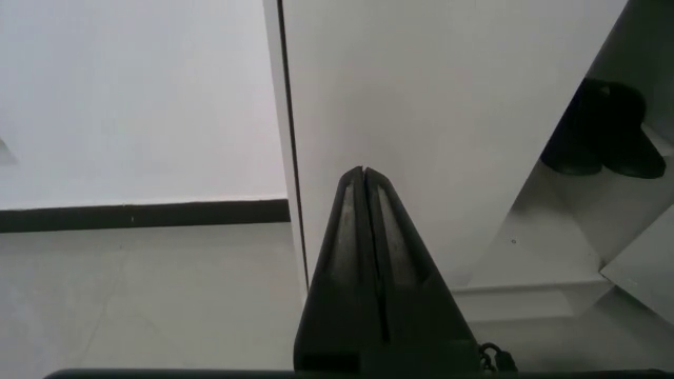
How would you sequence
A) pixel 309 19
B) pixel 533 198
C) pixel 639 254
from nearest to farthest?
pixel 309 19
pixel 639 254
pixel 533 198

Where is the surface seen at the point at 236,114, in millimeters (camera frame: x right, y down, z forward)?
(-168, -133, 585)

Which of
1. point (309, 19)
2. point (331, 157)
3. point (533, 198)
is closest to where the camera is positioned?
point (309, 19)

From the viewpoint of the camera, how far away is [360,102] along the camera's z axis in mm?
269

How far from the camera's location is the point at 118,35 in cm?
49.2

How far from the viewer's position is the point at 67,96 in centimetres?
55.2

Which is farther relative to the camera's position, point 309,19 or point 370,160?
point 370,160

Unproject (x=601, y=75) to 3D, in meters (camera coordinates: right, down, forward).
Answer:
(0.421, -0.185, 0.542)

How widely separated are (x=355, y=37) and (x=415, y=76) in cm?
5.6

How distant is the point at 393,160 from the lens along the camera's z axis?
31.5 centimetres

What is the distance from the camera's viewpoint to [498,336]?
0.61 meters

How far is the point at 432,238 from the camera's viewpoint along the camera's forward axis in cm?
40.8

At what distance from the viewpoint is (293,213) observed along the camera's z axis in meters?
0.35

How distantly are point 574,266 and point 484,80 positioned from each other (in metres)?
0.44

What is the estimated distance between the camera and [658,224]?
452mm

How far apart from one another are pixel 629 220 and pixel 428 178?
15.11 inches

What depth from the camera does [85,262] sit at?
0.70 m

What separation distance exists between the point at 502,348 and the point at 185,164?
661 mm

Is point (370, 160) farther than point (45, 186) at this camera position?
No

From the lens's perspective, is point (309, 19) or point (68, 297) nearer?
point (309, 19)

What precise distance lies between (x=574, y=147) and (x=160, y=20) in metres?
0.56

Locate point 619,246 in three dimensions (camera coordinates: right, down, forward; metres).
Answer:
(0.432, 0.083, 0.520)

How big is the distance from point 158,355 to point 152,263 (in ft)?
0.63
